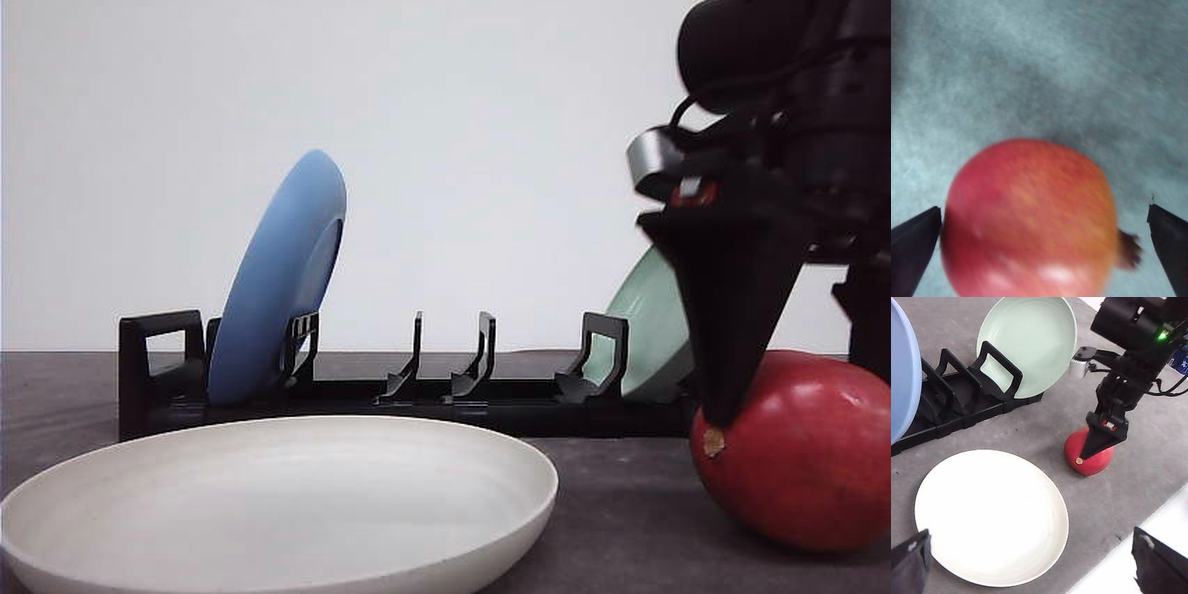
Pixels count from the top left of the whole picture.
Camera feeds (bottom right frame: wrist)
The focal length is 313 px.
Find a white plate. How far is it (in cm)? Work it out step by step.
Location: (992, 514)
Edge pixels: (957, 454), (1028, 581)
Apparent span = √((1028 − 957)² + (581 − 454)²) = 145 px
Actual span ≈ 20.1 cm
Distance = focal length × actual span / apparent span = 313 × 20.1 / 145 = 43.4 cm
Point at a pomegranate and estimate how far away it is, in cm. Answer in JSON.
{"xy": [1097, 462], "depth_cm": 50.4}
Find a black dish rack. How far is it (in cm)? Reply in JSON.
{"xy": [951, 407], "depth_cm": 48.0}
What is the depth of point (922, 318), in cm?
70.2
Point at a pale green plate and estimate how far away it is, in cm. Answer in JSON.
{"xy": [1027, 342], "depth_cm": 59.9}
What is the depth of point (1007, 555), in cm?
39.9
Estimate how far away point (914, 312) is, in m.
0.710
